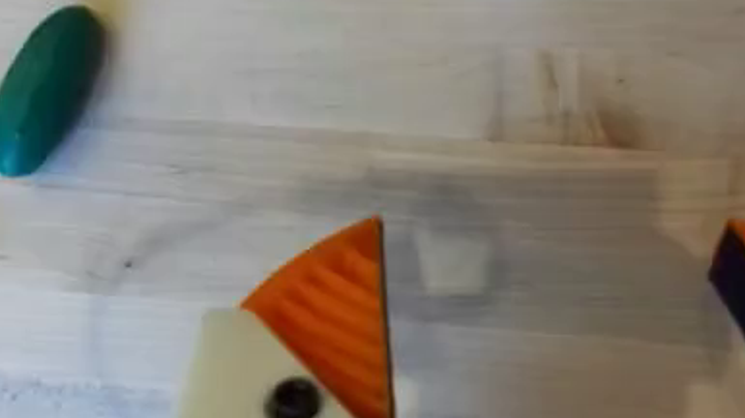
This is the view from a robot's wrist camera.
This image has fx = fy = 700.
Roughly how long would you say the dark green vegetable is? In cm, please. 9 centimeters.
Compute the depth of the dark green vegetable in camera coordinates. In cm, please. 35 centimeters.
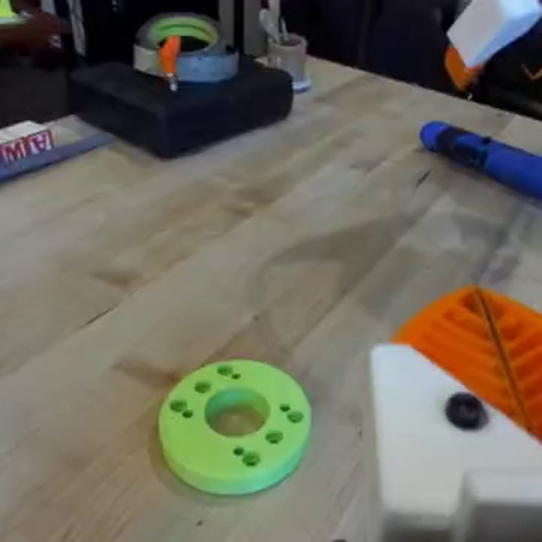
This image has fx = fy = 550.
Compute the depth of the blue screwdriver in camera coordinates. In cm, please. 65 centimeters.
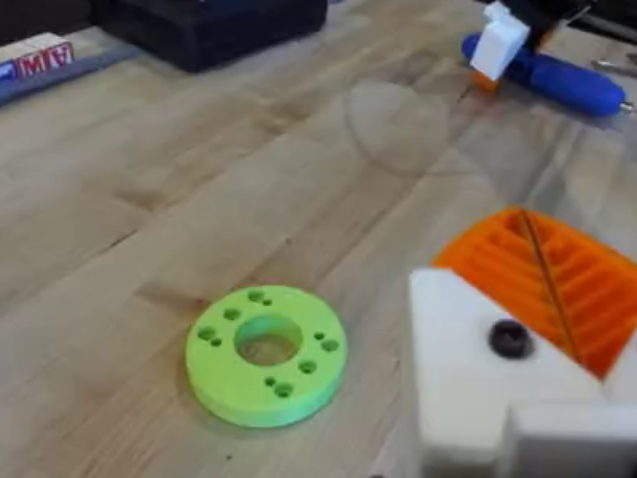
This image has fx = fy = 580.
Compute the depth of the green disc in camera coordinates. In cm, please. 34 centimeters.
